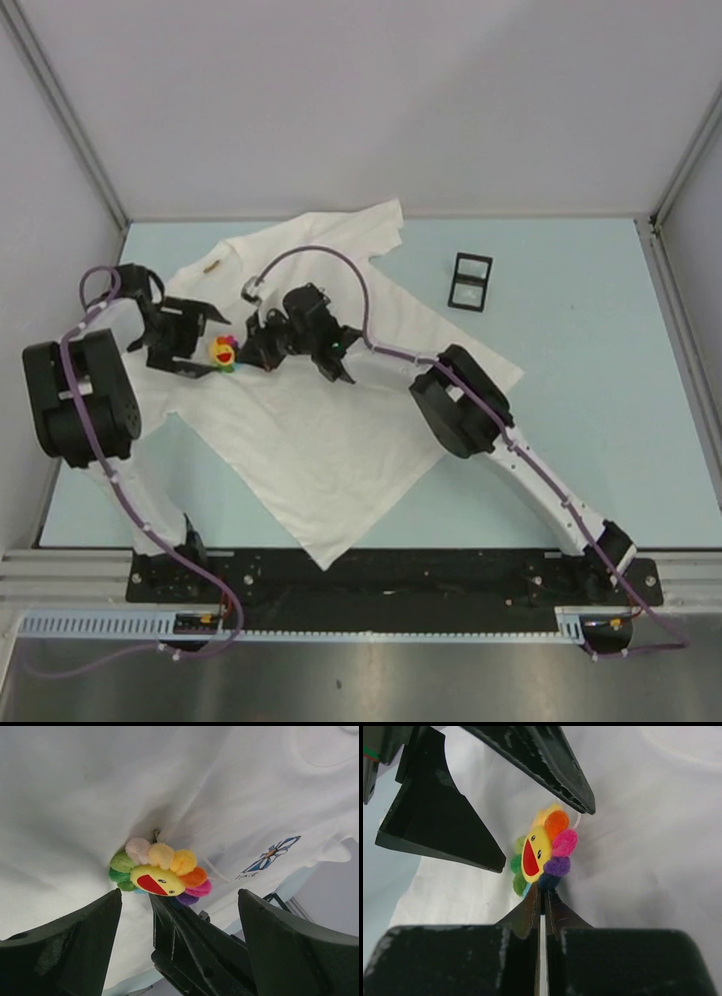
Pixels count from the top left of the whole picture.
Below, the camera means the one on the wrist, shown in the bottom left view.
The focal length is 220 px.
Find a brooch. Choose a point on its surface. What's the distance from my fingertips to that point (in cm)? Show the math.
Where the fingertips would meet: pixel (178, 889), depth: about 14.9 cm
Brooch: pixel (160, 873), depth: about 13.9 cm
Ahead = object depth - fingertip depth = 13.9 - 14.9 = -1.0 cm
Right of the fingertips: about -1.2 cm
Down from the fingertips: about -1.1 cm
Total distance = sqrt(ahead^2 + right^2 + down^2) = sqrt((-1.0)^2 + (-1.2)^2 + (-1.1)^2) = 1.9 cm
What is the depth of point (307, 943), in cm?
6.7
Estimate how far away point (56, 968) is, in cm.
7.2
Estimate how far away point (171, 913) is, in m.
0.176
